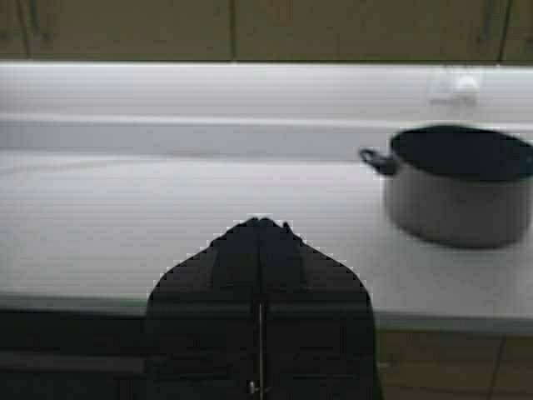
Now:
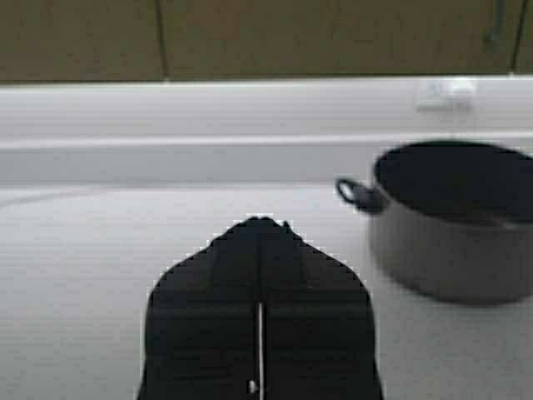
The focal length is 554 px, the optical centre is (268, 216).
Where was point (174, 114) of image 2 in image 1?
[226, 97]
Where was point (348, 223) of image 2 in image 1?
[368, 189]
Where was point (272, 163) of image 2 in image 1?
[306, 142]
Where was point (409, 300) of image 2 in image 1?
[415, 245]
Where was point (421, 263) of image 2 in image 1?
[425, 214]
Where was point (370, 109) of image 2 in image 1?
[390, 99]
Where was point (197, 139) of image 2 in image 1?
[244, 119]
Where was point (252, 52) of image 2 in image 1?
[299, 41]
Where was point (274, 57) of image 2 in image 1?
[316, 45]
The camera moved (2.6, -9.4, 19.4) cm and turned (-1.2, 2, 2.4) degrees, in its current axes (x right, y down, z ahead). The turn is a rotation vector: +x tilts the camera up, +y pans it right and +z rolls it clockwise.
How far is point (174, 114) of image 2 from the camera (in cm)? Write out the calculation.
Same point in image 1: (226, 97)
Lens distortion: small
With the camera's turn undone = (226, 97) rotated by (1.2, -2, -2.4) degrees = (201, 87)
Parallax in x = 201 - 174 = 27 px
Pixels from centre = 201 - 268 = -67 px
Depth = (focal length * move right - pixels from centre * move ahead) / parallax = (554 * 2.6 - (-67) * 19.4) / 27 = (1440.4 - (-1299.8)) / 27 = 2740.2 / 27 = 101.5 cm
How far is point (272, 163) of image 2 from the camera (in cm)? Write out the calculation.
Same point in image 1: (306, 142)
Lens distortion: small
With the camera's turn undone = (306, 142) rotated by (1.2, -2, -2.4) degrees = (283, 129)
Parallax in y = 129 - 163 = -34 px
Pixels from centre = 129 - 216 = -87 px
Depth = (focal length * move down - pixels from centre * move ahead) / parallax = (554 * (-9.4) - (-87) * 19.4) / (-34) = (-5207.6 - (-1687.8)) / (-34) = -3519.8 / (-34) = 103.5 cm
